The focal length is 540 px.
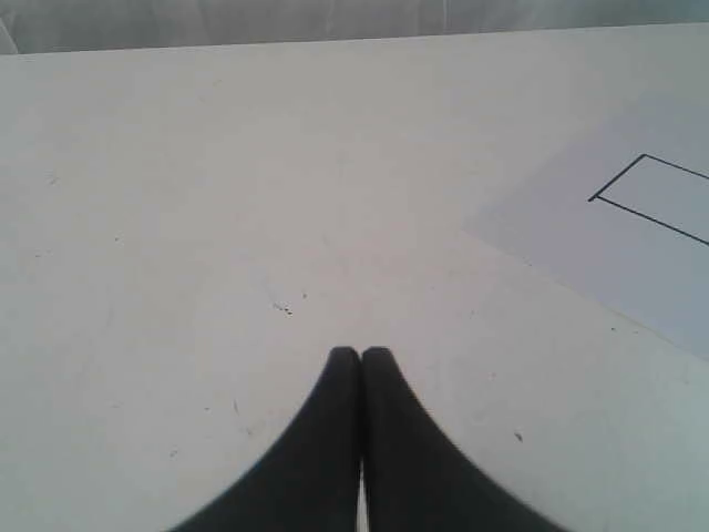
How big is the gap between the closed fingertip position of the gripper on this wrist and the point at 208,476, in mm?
142

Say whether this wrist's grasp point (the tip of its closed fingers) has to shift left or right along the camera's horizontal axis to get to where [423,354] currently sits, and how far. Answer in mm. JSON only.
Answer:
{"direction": "right", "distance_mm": 35}

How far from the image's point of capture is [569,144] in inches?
17.82

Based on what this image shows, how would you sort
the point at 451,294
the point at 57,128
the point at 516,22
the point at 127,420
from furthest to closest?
the point at 516,22, the point at 57,128, the point at 451,294, the point at 127,420

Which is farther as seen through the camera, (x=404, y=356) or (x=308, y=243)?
(x=308, y=243)

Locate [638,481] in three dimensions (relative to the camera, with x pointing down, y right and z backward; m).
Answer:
(0.097, 0.116, -0.224)

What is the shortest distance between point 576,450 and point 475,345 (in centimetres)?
6.8

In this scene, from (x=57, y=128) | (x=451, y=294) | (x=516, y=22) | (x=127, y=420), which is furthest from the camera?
(x=516, y=22)

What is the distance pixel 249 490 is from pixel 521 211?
338 millimetres

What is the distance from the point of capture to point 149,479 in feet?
0.750

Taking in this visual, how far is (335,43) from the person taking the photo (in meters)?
0.685

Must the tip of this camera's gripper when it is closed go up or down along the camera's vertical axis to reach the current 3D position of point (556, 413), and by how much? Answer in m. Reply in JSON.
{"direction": "down", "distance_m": 0.047}

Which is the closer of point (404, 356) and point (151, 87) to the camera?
point (404, 356)

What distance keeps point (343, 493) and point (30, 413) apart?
24.9cm

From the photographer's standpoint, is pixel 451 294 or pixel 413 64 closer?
pixel 451 294

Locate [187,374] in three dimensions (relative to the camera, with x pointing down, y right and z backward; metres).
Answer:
(0.067, -0.083, -0.275)

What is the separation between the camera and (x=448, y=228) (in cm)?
36.7

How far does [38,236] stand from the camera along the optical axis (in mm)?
376

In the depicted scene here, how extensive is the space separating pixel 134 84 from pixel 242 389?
1.453 ft

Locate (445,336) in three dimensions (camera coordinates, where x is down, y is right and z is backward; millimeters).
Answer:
(50, 50, -290)

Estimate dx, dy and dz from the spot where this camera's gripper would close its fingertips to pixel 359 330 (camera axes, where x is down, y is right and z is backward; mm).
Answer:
(16, 2, -174)

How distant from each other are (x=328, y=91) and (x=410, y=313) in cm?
32.9

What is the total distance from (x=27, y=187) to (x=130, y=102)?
0.530ft

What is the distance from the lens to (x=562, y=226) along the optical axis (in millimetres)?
360

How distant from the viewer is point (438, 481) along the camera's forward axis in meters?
0.070

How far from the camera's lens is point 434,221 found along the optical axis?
1.227ft

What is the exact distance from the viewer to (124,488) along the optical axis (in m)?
0.227
